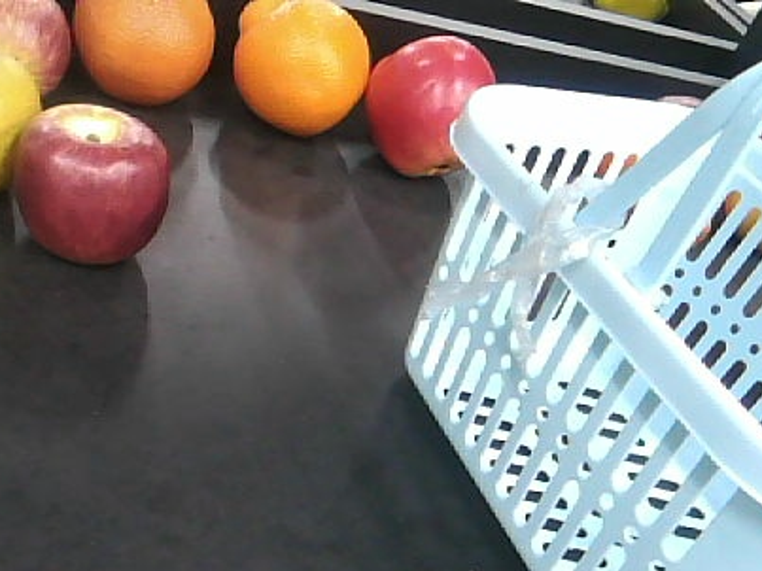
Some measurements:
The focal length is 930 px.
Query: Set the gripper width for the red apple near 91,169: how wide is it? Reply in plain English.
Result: roughly 0.078 m
